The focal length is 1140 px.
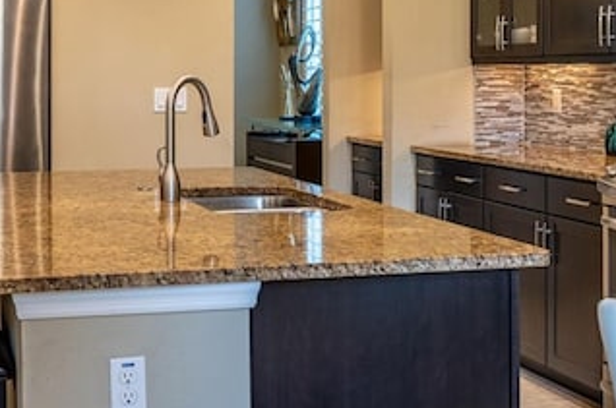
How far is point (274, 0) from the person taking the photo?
31.8 feet

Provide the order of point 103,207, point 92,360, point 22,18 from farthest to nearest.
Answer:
point 22,18, point 103,207, point 92,360

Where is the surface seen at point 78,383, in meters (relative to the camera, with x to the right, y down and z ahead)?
(-0.43, 0.33, 2.13)

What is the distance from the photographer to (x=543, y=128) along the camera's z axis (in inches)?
227

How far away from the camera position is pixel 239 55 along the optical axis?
970 cm

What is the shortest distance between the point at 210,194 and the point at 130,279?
1632 mm

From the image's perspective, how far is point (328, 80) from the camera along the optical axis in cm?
633

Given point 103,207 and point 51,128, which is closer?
point 103,207

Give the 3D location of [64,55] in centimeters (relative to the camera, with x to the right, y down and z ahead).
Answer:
(-112, -69, 520)

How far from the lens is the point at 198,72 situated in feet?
17.8

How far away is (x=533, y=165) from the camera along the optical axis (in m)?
4.60

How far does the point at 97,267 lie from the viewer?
6.94 ft

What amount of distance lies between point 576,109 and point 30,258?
3.76 m

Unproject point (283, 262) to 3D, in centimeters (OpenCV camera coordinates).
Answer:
(-5, 11, 217)

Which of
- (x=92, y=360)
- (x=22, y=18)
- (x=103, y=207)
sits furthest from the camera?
(x=22, y=18)

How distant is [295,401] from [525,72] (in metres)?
3.96

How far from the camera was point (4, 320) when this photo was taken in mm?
2837

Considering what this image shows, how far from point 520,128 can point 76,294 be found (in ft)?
13.7

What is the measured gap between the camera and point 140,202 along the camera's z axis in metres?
3.22

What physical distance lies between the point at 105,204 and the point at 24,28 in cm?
215

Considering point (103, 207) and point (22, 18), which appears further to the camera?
point (22, 18)

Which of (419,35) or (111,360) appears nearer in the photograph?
(111,360)

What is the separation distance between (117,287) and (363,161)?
13.8 ft
